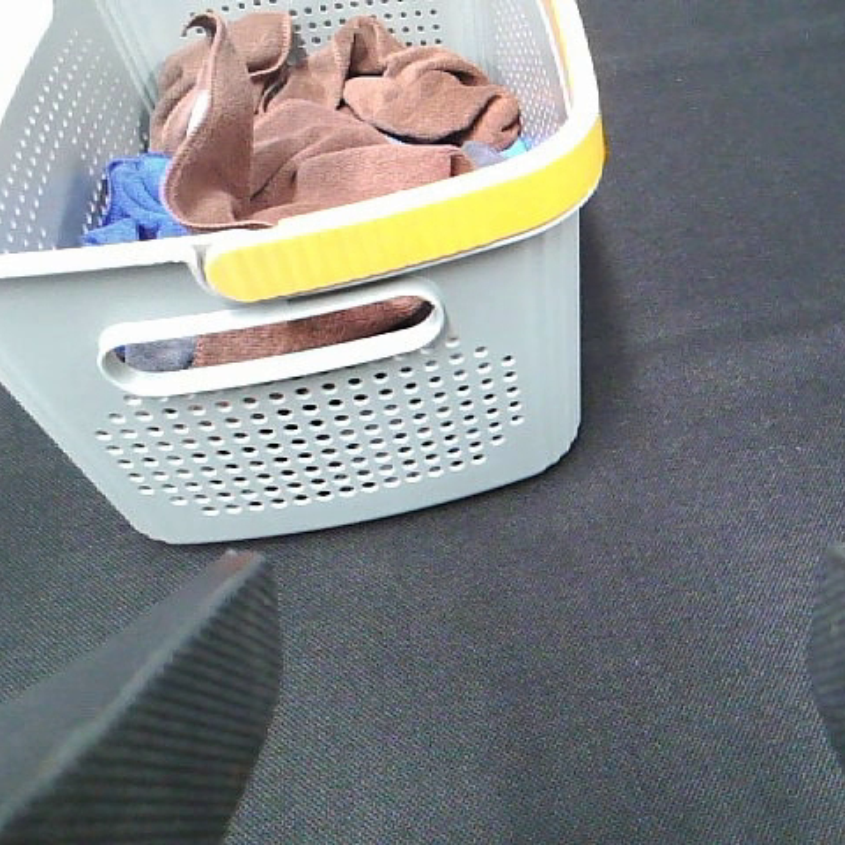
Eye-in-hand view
Q: would 200 millimetres of forward travel leave the gripper short of the brown towel at (291, 148)
Write 1 for yes and 0 for no.
A: 1
Q: From the fingertips, how far forward (along the gripper axis) is the grey basket at (354, 425)? Tell me briefly.
A: About 235 millimetres along the axis.
Q: Is the blue cloth at (132, 196) at a distance of less than 300 millimetres from the tips of the gripper fingers? Write 1 for yes and 0 for no.
A: 0
Q: To center the gripper on the grey basket at (354, 425), go left or right? Tell me briefly.
A: Left, as far as I can tell.
